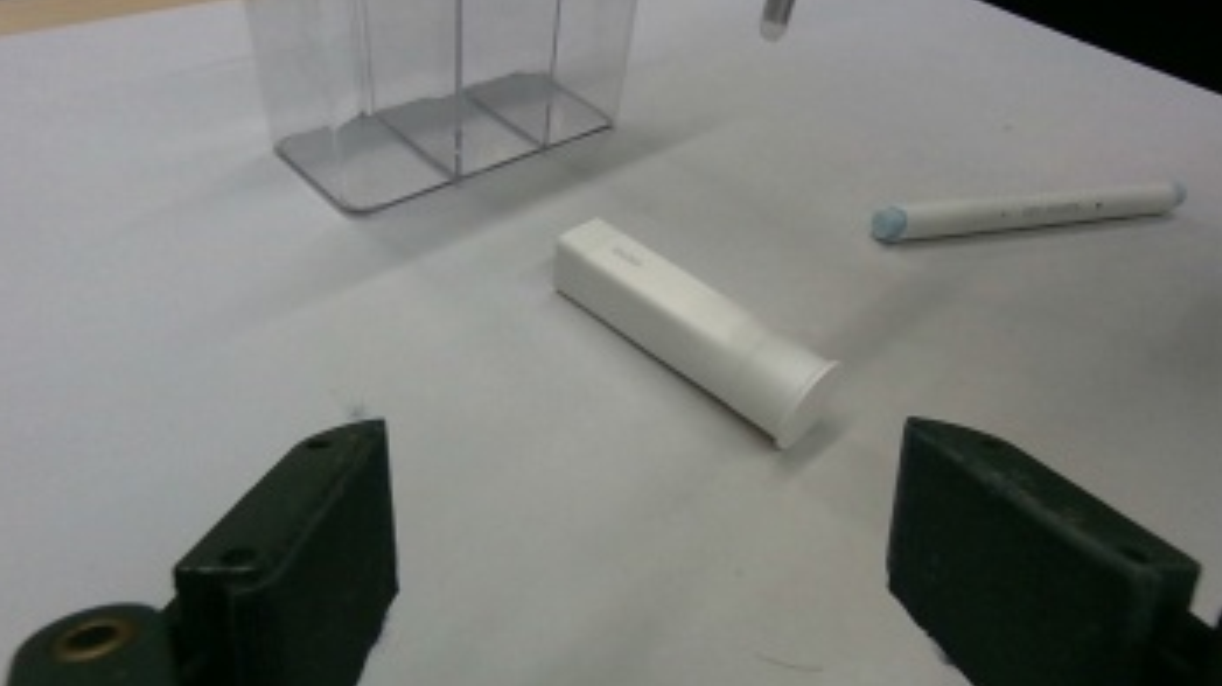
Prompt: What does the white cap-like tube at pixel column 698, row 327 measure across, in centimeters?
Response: 2.4

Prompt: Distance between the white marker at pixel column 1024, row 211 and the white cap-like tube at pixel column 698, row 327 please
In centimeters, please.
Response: 17.0

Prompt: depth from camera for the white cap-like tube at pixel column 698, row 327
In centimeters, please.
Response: 20.6

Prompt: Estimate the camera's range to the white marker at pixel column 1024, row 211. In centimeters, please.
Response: 29.0

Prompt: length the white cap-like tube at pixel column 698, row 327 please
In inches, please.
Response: 3.6

